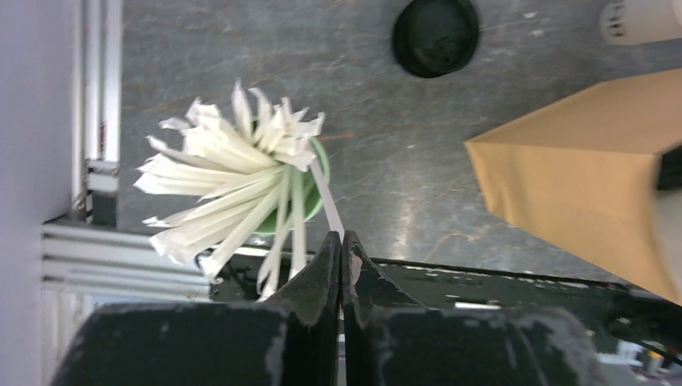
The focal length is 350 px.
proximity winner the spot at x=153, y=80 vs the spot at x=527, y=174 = spot at x=527, y=174
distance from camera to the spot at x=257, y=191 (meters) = 0.29
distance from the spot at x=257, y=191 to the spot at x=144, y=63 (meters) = 0.27
